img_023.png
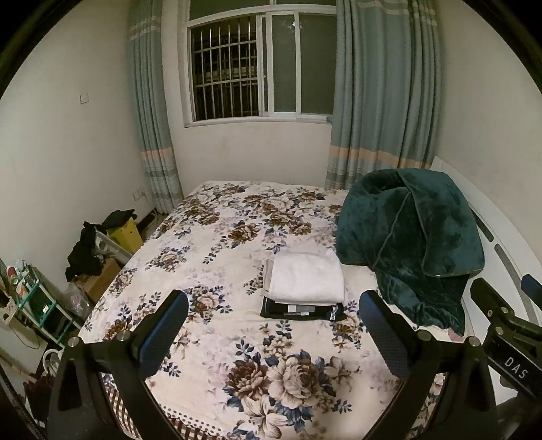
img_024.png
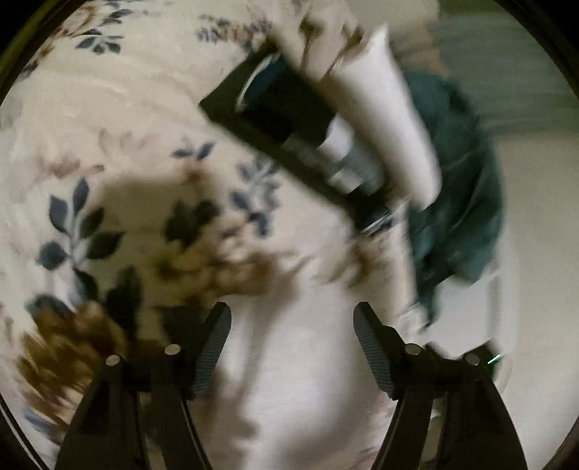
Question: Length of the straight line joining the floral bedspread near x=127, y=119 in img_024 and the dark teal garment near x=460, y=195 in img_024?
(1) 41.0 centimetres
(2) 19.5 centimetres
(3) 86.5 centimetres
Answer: (3) 86.5 centimetres

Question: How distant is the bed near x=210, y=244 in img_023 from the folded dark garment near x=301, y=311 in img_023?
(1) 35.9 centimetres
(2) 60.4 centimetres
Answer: (2) 60.4 centimetres

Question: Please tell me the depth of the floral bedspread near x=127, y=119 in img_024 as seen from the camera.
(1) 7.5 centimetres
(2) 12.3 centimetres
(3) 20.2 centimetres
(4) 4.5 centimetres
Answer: (2) 12.3 centimetres

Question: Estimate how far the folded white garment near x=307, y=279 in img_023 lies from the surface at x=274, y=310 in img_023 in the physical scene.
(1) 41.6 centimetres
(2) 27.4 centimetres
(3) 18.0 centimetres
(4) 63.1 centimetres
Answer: (3) 18.0 centimetres

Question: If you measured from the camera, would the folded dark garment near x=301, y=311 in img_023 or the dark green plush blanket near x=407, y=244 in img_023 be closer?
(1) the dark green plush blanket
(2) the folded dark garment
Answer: (2) the folded dark garment

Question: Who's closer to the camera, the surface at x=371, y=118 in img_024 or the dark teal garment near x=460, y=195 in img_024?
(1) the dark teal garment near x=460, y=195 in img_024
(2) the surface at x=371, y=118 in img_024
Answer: (2) the surface at x=371, y=118 in img_024

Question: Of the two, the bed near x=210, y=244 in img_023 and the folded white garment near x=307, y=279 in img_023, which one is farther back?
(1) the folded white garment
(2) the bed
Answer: (2) the bed

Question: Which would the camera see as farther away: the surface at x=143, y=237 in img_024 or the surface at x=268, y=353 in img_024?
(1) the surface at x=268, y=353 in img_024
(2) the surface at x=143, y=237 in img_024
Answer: (1) the surface at x=268, y=353 in img_024

